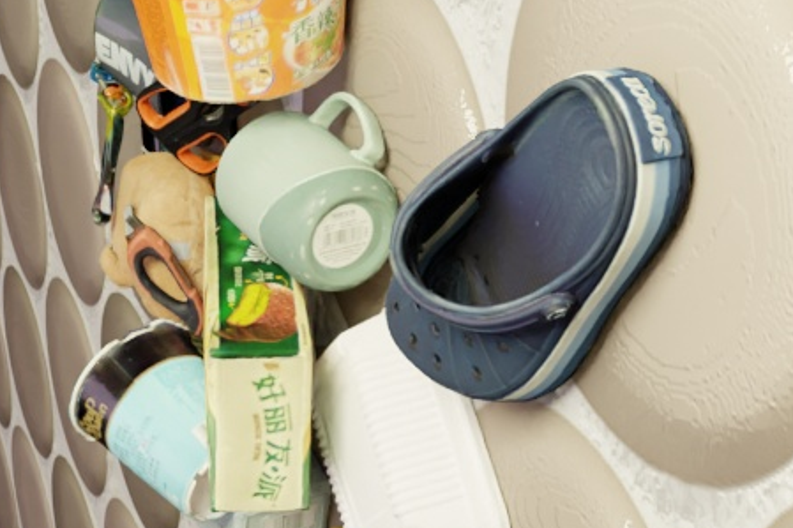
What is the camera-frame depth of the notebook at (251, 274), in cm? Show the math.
Edge pixels: (214, 191), (209, 354)
Physical size across the line of sight ≈ 12.5 cm
Size in pixels = sqrt((214 - 209)^2 + (354 - 191)^2) = 163 px
Focal length ≈ 1620 px
Distance from the camera = focal length * physical size / size in pixels = 1620 * 12.5 / 163 = 124.2 cm
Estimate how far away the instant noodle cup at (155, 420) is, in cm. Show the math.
Edge pixels: (178, 323), (179, 510)
Physical size across the line of sight ≈ 13.3 cm
Size in pixels = sqrt((179 - 178)^2 + (510 - 323)^2) = 187 px
Distance from the camera = focal length * physical size / size in pixels = 1620 * 13.3 / 187 = 115.2 cm
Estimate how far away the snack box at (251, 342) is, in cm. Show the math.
Edge pixels: (225, 217), (225, 513)
Physical size across the line of sight ≈ 19.2 cm
Size in pixels = 513 - 217 = 296 px
Distance from the camera = focal length * physical size / size in pixels = 1620 * 19.2 / 296 = 105.1 cm
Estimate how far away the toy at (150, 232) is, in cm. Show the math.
Edge pixels: (165, 152), (149, 315)
Physical size across the line of sight ≈ 13.4 cm
Size in pixels = sqrt((165 - 149)^2 + (315 - 152)^2) = 164 px
Distance from the camera = focal length * physical size / size in pixels = 1620 * 13.4 / 164 = 132.4 cm
